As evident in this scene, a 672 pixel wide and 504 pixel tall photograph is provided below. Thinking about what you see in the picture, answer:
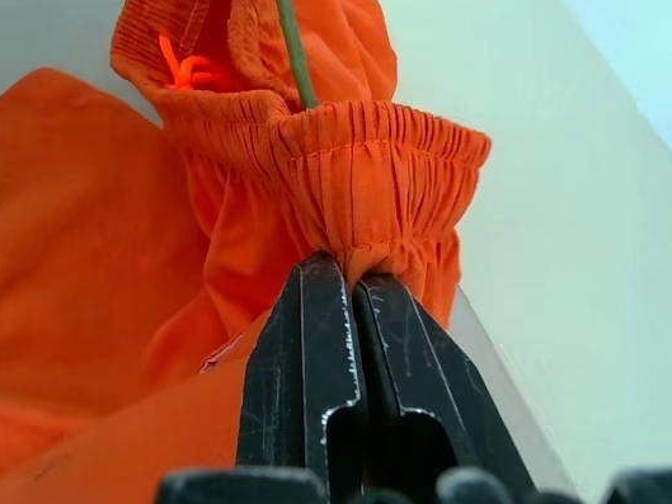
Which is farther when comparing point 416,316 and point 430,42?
point 430,42

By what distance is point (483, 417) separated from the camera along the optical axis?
62 mm

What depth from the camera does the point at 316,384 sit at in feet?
0.201

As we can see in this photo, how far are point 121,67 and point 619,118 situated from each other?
17.35 inches

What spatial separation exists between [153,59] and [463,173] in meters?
0.117

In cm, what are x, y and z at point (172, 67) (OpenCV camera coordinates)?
(-5.4, -6.1, 16.1)

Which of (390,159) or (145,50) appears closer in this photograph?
(390,159)

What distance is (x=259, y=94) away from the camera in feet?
0.356

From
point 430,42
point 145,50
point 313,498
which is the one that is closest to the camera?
point 313,498

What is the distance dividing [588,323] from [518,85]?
20.0 cm

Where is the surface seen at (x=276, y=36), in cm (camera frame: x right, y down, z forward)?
(-1.8, -6.5, 14.9)

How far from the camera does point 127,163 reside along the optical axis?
0.719 feet

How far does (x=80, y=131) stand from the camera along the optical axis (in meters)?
0.219

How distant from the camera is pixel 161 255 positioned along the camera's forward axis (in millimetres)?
211

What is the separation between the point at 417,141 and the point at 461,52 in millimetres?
350

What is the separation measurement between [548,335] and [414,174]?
0.956ft

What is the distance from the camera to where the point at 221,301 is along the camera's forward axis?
0.148 m

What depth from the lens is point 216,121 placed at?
122mm

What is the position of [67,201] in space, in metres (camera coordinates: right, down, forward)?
(-0.114, -0.022, 0.205)

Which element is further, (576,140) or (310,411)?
(576,140)

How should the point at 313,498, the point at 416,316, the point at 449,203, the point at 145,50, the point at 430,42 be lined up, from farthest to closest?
the point at 430,42, the point at 145,50, the point at 449,203, the point at 416,316, the point at 313,498

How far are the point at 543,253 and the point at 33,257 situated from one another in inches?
12.86

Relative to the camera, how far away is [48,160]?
21.0 cm
